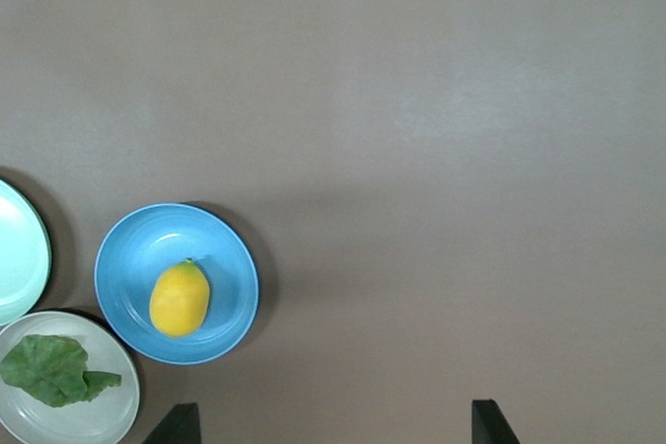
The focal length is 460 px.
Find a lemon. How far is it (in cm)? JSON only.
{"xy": [178, 308], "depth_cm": 50.4}
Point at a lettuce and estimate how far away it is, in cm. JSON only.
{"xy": [45, 365], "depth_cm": 56.9}
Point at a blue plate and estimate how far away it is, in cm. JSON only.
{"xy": [162, 234], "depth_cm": 54.5}
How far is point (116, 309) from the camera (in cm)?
55.5
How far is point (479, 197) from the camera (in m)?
0.526
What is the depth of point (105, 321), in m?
0.580
